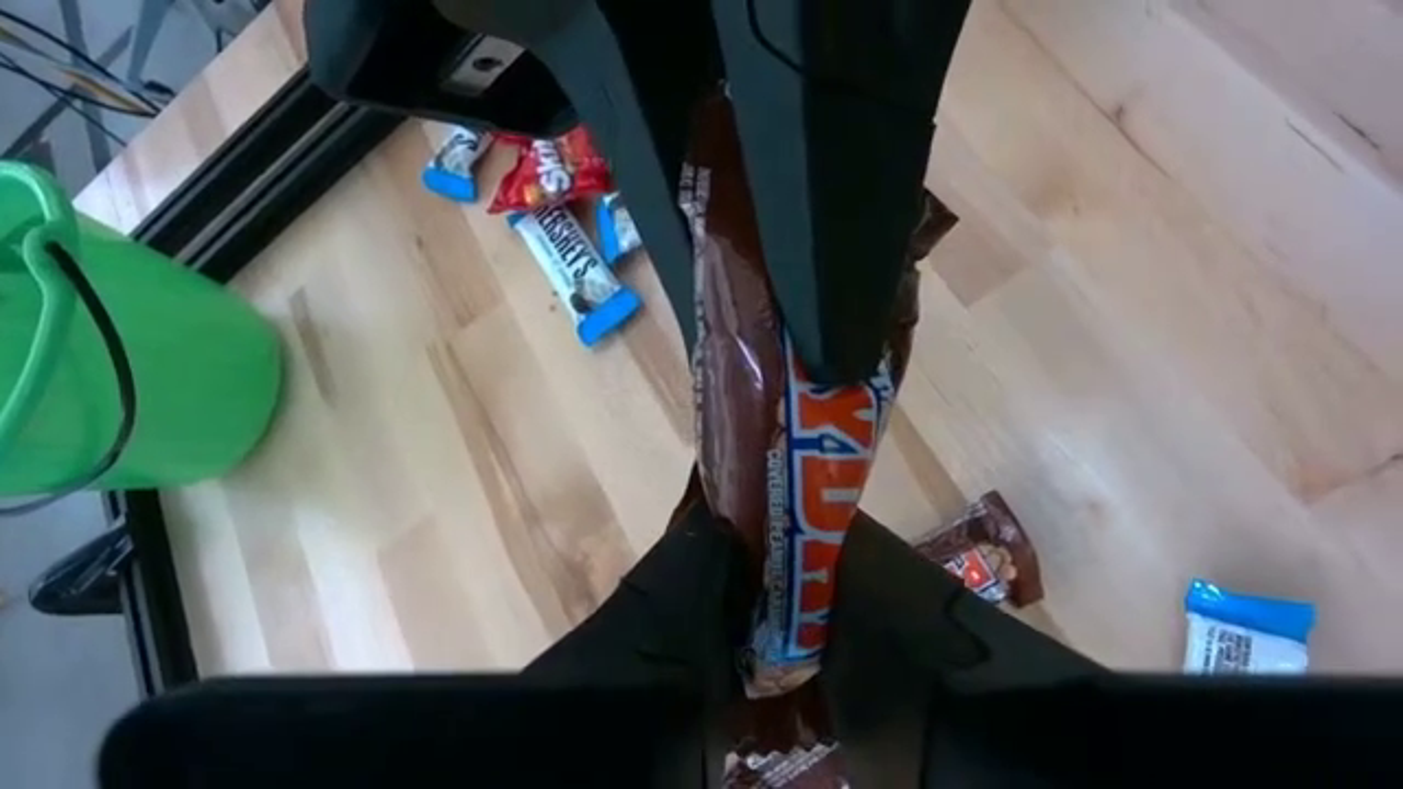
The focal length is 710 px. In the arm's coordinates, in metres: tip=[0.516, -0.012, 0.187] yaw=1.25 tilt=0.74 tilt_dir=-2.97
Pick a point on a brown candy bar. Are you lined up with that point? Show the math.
Brown candy bar: pixel (981, 546)
Where the gripper would land, going straight down: (929, 576)
Error right in the image ≈ 0.020 m
Error up in the image ≈ 0.009 m
Image right, in the arm's axes = (cos(yaw), sin(yaw)) = (cos(1.25), sin(1.25)) = (0.315, 0.949)
Image up, in the arm's axes = (-sin(yaw), cos(yaw)) = (-0.949, 0.315)
Move = error right · image right + error up · image up = 0.020 · (0.315, 0.949) + 0.009 · (-0.949, 0.315) = (-0.002, 0.022) m
New position = tip + move = (0.516, -0.012) + (-0.002, 0.022) = (0.514, 0.010) m
Length of the move = √((-0.002)² + 0.022²) = 0.022 m
Lined up (within 0.02 m)? 0.022 ≥ 0.02, so no
